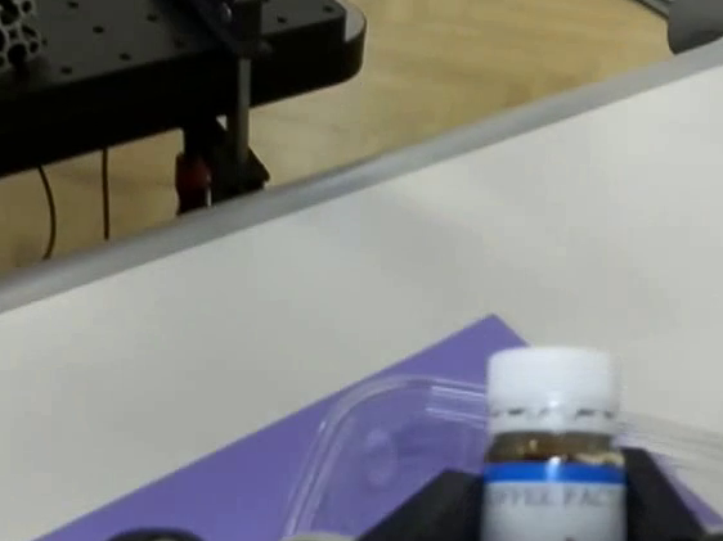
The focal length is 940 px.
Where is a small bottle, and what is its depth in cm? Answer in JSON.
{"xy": [551, 518], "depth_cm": 15.0}
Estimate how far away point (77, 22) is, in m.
0.508
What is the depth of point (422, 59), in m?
2.132
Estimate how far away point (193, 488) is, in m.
0.329
